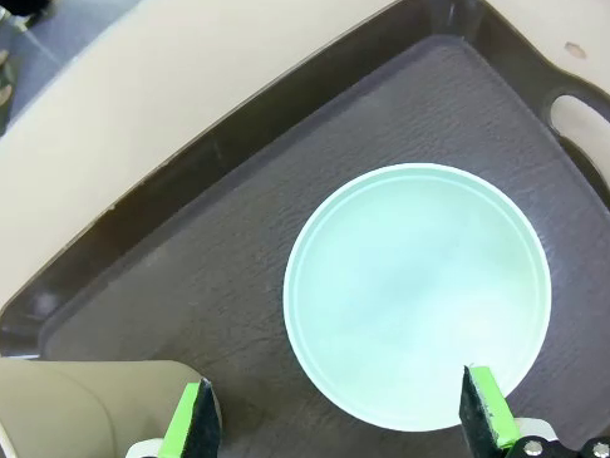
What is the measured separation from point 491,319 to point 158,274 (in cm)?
18.7

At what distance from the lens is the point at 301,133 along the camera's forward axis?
26.3cm

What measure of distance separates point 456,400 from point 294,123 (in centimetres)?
17.6

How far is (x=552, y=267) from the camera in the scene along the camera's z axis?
0.728ft

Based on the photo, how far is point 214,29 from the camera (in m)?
0.29

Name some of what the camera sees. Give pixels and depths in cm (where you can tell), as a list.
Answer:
- dark textured mat (219, 290): 25.5 cm
- mint green bowl (416, 298)
- tan cup (30, 428): 10.1 cm

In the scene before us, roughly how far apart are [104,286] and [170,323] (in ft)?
0.18

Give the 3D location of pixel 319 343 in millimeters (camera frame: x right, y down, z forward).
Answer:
(6, 49, 191)

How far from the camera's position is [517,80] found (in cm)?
23.9

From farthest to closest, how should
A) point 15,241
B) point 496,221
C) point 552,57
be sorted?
point 15,241 → point 552,57 → point 496,221

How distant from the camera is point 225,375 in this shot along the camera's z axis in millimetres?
245

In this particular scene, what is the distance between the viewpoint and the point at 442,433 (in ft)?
0.71

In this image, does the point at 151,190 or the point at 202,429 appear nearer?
the point at 202,429

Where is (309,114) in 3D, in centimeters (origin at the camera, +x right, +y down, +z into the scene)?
(0.2, -6.8, 26.4)

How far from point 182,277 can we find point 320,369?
0.372 feet

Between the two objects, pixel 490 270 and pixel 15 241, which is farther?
pixel 15 241

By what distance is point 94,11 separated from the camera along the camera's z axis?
1.53 metres

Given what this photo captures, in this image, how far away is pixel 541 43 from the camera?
25.0cm
